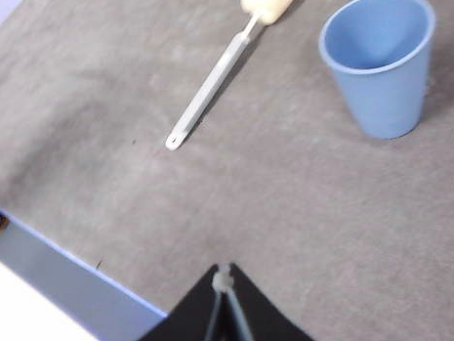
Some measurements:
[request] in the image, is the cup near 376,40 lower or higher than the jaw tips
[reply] higher
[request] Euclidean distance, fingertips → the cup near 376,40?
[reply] around 30 centimeters
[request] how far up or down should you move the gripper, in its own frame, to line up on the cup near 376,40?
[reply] 6 centimeters up
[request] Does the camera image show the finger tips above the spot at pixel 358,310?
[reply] yes
